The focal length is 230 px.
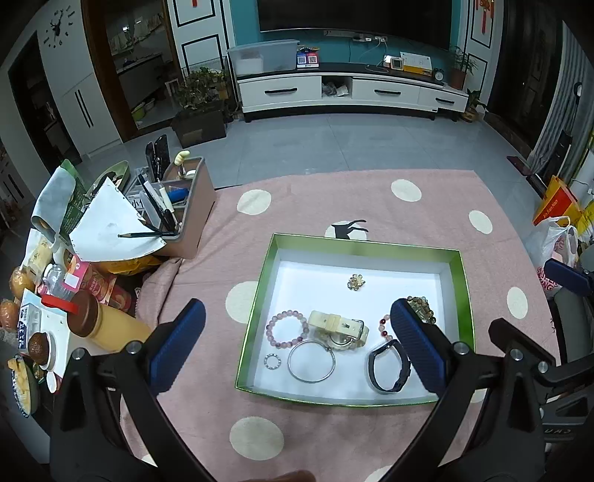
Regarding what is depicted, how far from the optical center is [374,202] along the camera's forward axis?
43.6 cm

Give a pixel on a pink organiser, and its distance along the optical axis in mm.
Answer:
(186, 208), 345 mm

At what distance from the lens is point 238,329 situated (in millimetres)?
302

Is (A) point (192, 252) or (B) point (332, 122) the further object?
(B) point (332, 122)

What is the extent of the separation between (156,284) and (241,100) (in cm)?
160.2

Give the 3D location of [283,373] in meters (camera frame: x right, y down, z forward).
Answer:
(-0.018, 0.181, 0.260)

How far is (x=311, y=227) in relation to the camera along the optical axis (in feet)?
1.331

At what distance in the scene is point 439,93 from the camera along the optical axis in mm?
1401

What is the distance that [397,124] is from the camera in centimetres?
154.4

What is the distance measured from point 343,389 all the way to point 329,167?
1.140 m

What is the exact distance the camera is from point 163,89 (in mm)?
2531

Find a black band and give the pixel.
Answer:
(388, 365)

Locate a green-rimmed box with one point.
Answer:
[460, 297]

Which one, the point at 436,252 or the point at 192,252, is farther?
the point at 192,252

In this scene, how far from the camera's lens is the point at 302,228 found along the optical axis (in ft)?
1.335

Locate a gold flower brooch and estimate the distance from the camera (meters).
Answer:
(355, 282), 0.332 meters

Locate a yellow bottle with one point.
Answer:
(108, 326)

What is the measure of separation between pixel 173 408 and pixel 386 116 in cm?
209.3

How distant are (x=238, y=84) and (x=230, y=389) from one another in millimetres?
1712

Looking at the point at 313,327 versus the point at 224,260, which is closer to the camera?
the point at 313,327

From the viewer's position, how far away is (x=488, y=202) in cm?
42.5

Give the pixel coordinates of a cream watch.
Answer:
(340,328)

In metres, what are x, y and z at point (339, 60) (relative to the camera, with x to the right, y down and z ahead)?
(0.363, -1.476, 1.489)
